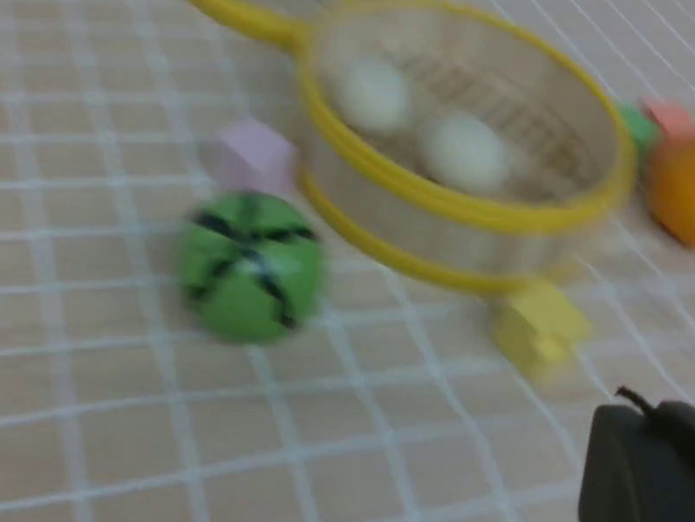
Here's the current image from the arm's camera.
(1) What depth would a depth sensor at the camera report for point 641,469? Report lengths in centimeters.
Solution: ~9.7 centimeters
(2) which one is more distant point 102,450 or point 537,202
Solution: point 537,202
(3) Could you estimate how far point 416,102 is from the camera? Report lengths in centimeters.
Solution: ~56.9 centimeters
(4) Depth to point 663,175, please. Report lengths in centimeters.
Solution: ~55.8 centimeters
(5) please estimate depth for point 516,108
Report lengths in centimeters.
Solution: ~60.0 centimeters
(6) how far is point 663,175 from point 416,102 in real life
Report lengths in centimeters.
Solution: ~18.0 centimeters
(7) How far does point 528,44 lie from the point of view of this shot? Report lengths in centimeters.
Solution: ~59.1 centimeters
